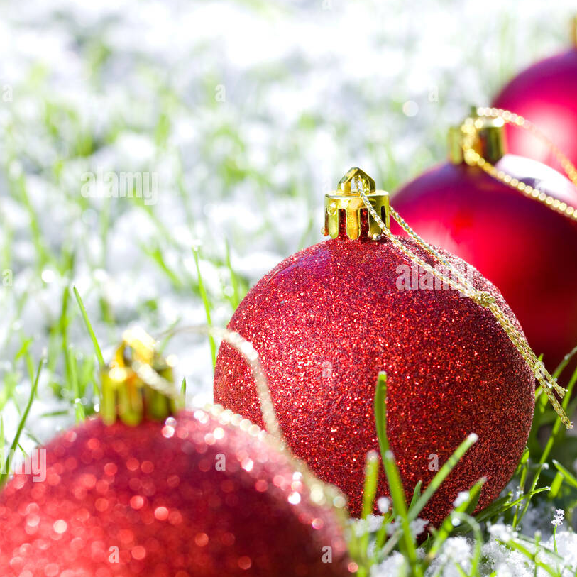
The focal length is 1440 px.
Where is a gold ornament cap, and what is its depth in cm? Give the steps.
Position in the image: (138, 382)
Opposite edges: (135, 424), (142, 331)
Size in the image = sqrt((142 - 135)**2 + (424 - 331)**2) = 93 px
True size ~ 1.5 cm
Distance from the camera = focal length * true size / size in the image = 1440 * 1.5 / 93 = 23.2 cm
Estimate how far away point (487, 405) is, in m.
0.271
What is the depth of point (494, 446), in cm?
27.5
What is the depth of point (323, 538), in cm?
23.5
